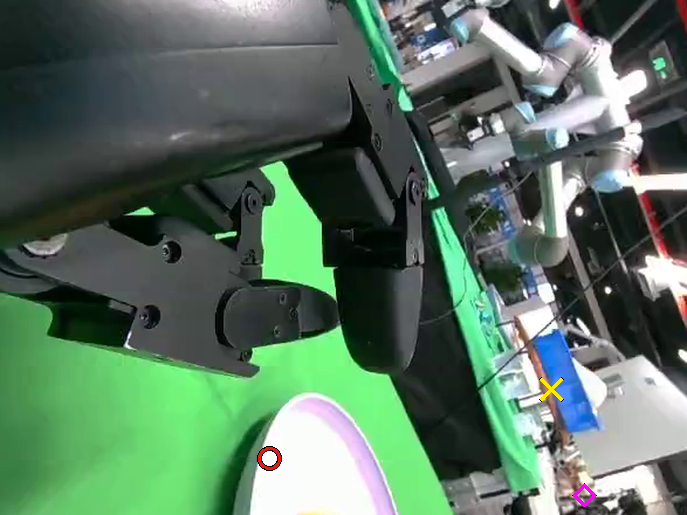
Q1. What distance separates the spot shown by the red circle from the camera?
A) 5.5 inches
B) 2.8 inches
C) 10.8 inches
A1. C) 10.8 inches

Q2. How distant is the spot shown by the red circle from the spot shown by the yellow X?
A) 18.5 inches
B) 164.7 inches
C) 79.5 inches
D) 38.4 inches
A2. D) 38.4 inches

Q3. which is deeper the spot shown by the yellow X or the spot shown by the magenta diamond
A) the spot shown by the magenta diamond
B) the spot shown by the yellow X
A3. A) the spot shown by the magenta diamond

